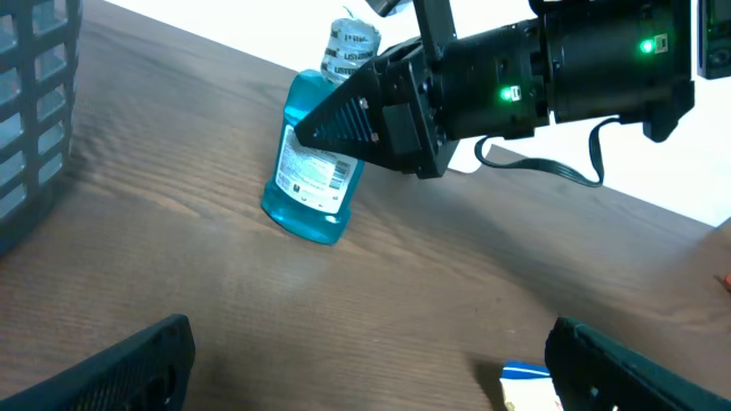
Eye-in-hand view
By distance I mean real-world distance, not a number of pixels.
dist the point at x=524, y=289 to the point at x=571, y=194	13.5 in
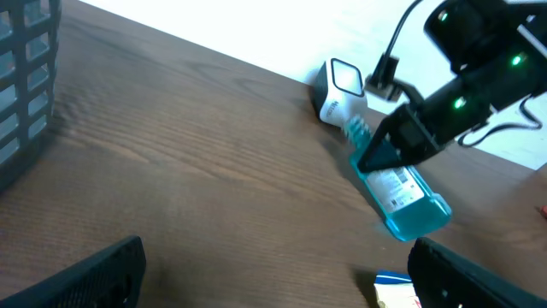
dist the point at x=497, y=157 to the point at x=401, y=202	27.2 in
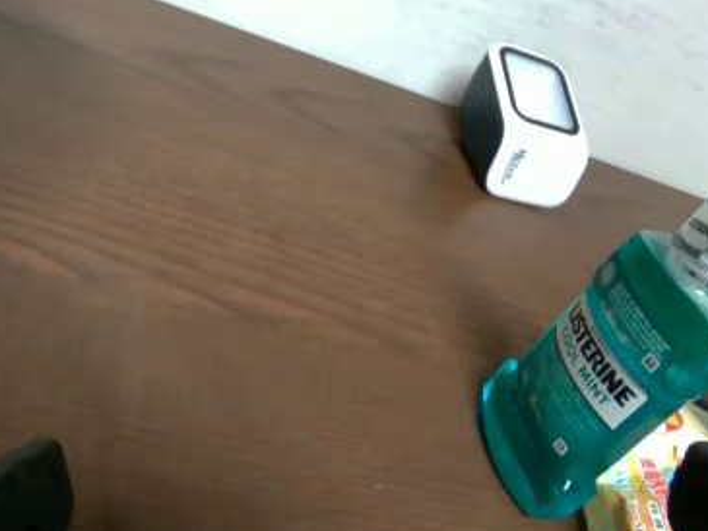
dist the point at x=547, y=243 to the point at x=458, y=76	8.2 in
